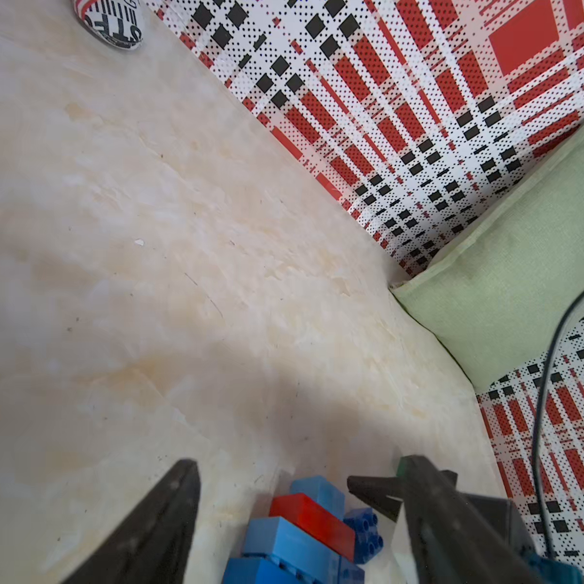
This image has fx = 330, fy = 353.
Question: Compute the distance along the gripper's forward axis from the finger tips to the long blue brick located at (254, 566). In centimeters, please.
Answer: 4.2

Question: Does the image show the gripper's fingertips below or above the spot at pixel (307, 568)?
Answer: above

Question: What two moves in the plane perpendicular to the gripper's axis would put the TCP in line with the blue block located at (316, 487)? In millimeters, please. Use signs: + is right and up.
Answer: 13, -152

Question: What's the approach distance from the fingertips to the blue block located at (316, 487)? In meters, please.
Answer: 0.098

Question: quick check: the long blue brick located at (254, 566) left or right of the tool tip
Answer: left

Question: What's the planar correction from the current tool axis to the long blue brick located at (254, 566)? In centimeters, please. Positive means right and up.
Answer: -2.7, -13.8

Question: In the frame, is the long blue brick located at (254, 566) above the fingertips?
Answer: no

